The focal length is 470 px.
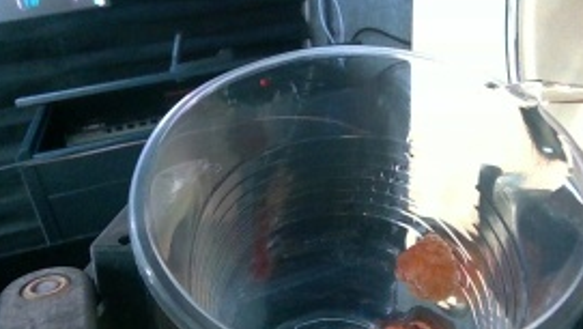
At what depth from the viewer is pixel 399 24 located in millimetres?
1478

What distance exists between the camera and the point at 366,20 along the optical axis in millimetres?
1658

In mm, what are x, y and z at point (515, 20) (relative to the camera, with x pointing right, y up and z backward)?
(64, 41, -133)

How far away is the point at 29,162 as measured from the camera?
1189 millimetres

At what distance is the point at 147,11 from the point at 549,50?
6.122 ft

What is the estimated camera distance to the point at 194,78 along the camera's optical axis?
4.559 feet

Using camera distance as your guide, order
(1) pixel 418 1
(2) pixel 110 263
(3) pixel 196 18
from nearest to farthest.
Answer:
(2) pixel 110 263 → (1) pixel 418 1 → (3) pixel 196 18

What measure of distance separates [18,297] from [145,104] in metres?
1.80

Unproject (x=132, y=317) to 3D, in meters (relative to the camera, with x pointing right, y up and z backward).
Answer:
(-0.026, -0.025, -0.077)

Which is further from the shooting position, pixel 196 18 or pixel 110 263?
pixel 196 18

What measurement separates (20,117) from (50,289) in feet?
6.30

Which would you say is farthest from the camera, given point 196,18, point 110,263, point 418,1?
point 196,18

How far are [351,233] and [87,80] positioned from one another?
6.039ft

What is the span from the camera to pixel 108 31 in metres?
1.76

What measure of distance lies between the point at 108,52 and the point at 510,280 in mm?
1894

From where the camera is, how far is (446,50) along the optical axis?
1.205 ft

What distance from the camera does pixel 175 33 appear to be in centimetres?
187.5

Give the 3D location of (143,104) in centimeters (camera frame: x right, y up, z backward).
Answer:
(-55.4, 22.4, -176.8)

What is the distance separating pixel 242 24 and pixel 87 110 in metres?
0.72

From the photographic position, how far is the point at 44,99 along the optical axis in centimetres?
127.0

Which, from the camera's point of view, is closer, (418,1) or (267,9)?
(418,1)

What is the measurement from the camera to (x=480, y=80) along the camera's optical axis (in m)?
0.10
